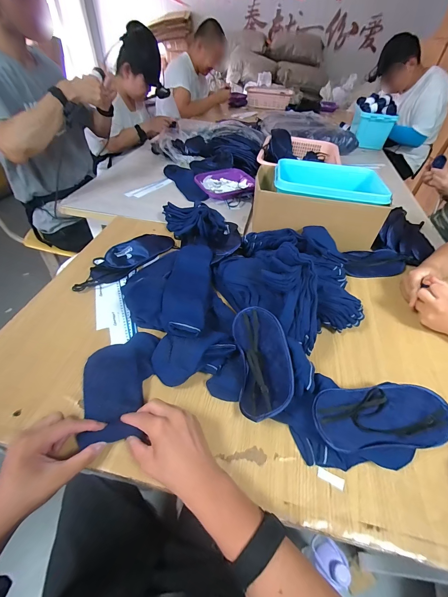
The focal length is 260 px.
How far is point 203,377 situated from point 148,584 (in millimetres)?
319

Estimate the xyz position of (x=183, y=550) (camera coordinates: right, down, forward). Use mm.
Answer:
(-68, 420, 432)

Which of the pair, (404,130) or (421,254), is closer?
(421,254)

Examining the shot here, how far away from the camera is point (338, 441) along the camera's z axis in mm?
355

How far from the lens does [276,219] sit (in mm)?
684

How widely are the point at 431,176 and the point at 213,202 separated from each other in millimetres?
917

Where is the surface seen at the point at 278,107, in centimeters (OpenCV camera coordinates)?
(40.4, -141.3, 192.0)

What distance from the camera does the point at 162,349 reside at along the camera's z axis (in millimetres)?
442

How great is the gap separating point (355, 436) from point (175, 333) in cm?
30.8

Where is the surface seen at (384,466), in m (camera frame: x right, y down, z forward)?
(0.215, 0.225, 0.349)

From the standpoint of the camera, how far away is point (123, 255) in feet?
2.09

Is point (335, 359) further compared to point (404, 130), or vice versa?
point (404, 130)

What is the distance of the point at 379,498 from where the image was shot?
13.38 inches

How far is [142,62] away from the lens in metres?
1.21

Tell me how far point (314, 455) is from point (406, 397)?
16.3 centimetres

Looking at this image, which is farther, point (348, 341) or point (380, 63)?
point (380, 63)

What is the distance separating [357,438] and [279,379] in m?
0.13

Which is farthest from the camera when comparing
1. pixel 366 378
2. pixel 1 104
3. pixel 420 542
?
pixel 1 104

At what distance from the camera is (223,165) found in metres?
1.01

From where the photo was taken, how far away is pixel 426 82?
1.53 metres

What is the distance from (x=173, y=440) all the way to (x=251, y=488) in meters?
0.13

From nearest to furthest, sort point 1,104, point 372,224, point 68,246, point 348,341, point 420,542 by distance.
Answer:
point 420,542, point 348,341, point 372,224, point 1,104, point 68,246

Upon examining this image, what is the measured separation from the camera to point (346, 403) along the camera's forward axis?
0.39 metres
